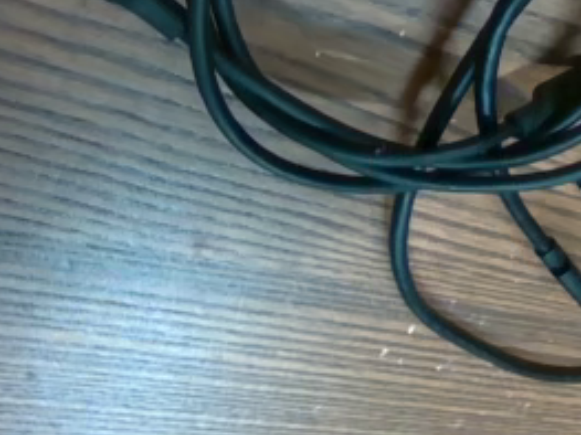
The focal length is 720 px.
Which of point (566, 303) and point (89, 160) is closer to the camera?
point (89, 160)

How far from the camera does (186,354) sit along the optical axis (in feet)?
0.660

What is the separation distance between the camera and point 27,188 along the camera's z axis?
0.171 metres

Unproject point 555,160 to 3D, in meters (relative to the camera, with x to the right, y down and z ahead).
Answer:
(0.070, -0.016, 0.182)

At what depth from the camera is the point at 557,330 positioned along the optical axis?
8.49 inches

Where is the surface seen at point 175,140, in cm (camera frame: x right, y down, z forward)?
(-2.4, -1.7, 16.9)

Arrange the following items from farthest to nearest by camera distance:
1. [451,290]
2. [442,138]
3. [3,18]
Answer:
[451,290]
[442,138]
[3,18]

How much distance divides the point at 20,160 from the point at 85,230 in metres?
0.021

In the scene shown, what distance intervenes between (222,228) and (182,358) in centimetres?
4.2

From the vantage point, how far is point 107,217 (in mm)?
177

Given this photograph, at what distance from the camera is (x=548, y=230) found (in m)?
0.194

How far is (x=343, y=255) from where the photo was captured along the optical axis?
7.50 inches

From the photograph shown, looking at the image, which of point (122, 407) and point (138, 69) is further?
point (122, 407)

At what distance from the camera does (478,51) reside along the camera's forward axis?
146mm

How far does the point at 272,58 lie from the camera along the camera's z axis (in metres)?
0.161

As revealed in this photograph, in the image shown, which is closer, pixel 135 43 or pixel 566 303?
pixel 135 43

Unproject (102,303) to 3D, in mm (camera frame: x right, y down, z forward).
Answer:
(-45, 21, 189)

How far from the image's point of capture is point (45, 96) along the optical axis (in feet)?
0.527

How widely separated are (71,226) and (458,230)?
95 millimetres

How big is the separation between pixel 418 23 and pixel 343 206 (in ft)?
0.161

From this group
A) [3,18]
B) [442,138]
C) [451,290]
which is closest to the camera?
[3,18]

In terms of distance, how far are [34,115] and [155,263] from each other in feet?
0.144
